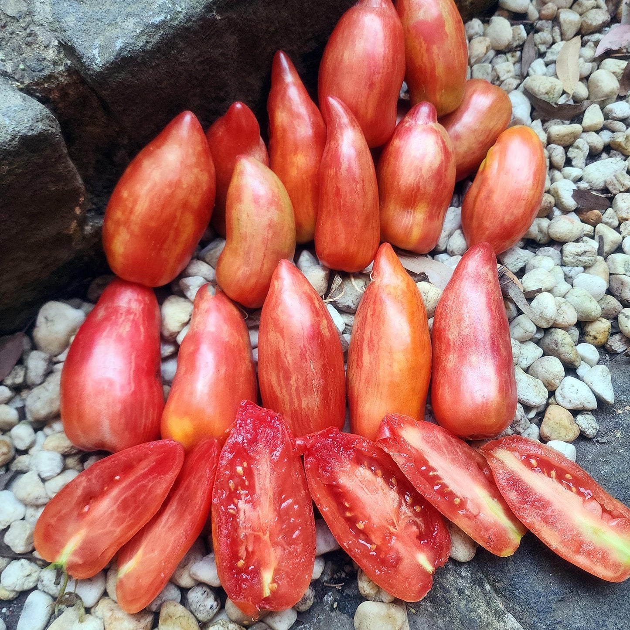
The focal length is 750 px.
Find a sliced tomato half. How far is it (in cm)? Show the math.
Position in the image: (261, 515)
Edge pixels: (254, 403), (269, 610)
Size in pixels = √((269 − 254)² + (610 − 403)²) = 208 px
Real size ≈ 10.0 cm
Depth = focal length × real size / size in pixels = 750 × 10.0 / 208 = 36.1 cm
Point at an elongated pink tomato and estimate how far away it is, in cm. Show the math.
Position in the image: (472, 350)
Edge pixels: (472, 437), (474, 246)
Size in pixels = √((474 − 472)² + (437 − 246)²) = 191 px
Real size ≈ 10.1 cm
Depth = focal length × real size / size in pixels = 750 × 10.1 / 191 = 39.7 cm
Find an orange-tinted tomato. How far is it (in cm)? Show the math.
Position in the image: (161, 205)
Edge pixels: (131, 281), (195, 115)
Size in pixels = √((195 − 131)² + (281 − 115)²) = 178 px
Real size ≈ 9.5 cm
Depth = focal length × real size / size in pixels = 750 × 9.5 / 178 = 40.0 cm
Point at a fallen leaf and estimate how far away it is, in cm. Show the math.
Position in the image: (569, 64)
Edge pixels: (567, 93), (574, 37)
Size in pixels = √((574 − 567)² + (93 − 37)²) = 56 px
Real size ≈ 3.9 cm
Depth = focal length × real size / size in pixels = 750 × 3.9 / 56 = 52.2 cm
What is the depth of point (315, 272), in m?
0.43
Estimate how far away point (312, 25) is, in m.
0.44
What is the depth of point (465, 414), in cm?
38.4
